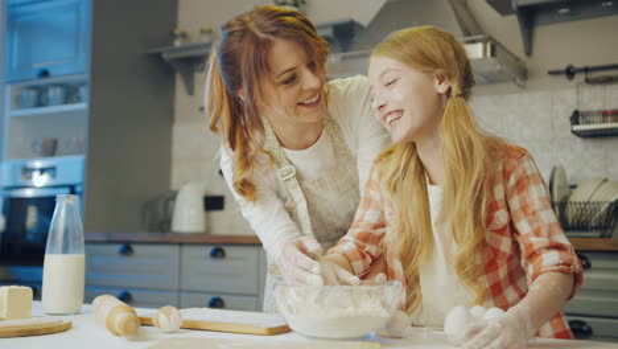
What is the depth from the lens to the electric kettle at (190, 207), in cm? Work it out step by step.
Edge pixels: (190, 182), (189, 233)
Real size across the line of sight ≈ 26.1 cm
Size in the image = √((190 − 189)² + (233 − 182)²) = 51 px
Focal length ≈ 650 px
Depth = focal length × real size / size in the image = 650 × 26.1 / 51 = 332.6 cm
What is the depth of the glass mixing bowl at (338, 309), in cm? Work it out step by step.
Edge pixels: (276, 304), (401, 301)
Real size across the line of sight ≈ 17.1 cm
Size in the image = √((401 − 276)² + (304 − 301)²) = 125 px
Depth = focal length × real size / size in the image = 650 × 17.1 / 125 = 88.9 cm
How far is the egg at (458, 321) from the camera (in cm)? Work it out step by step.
Edge pixels: (457, 306), (457, 337)
Real size across the line of sight ≈ 4.1 cm
Size in the image = 337 − 306 = 31 px
Depth = focal length × real size / size in the image = 650 × 4.1 / 31 = 86.0 cm
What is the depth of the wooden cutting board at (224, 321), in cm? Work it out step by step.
Edge pixels: (138, 314), (289, 327)
Real size across the line of sight ≈ 24.1 cm
Size in the image = √((289 − 138)² + (327 − 314)²) = 152 px
Depth = focal length × real size / size in the image = 650 × 24.1 / 152 = 103.1 cm
